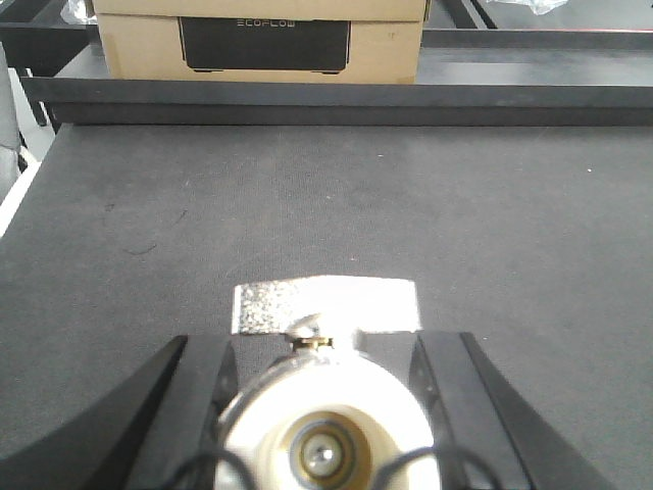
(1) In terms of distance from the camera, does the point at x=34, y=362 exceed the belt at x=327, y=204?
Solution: no
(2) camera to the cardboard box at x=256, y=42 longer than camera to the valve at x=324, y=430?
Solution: yes
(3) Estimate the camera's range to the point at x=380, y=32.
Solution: 76.2 cm
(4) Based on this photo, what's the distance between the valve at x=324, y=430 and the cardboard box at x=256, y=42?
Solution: 73.3 cm
